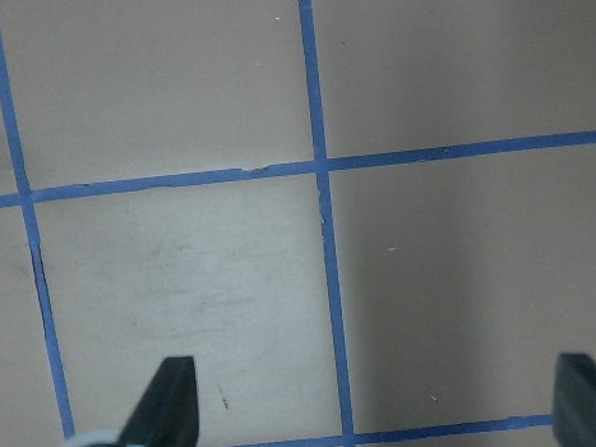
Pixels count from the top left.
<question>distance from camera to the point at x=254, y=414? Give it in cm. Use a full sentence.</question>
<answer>Along the camera's viewing axis, the point at x=254, y=414 is 51.5 cm out.</answer>
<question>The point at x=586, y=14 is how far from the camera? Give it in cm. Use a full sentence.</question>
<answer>Measured from the camera, the point at x=586, y=14 is 44.6 cm away.</answer>
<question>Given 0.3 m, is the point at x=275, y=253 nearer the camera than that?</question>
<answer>nope</answer>
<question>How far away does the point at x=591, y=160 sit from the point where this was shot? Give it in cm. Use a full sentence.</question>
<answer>The range from the camera to the point at x=591, y=160 is 46.3 cm.</answer>
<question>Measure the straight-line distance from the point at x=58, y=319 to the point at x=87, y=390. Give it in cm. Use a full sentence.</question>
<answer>Measured in 3D, the distance from the point at x=58, y=319 to the point at x=87, y=390 is 6.5 cm.</answer>
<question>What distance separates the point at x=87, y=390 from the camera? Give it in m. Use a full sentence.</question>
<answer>Relative to the camera, the point at x=87, y=390 sits at a depth of 0.518 m.</answer>
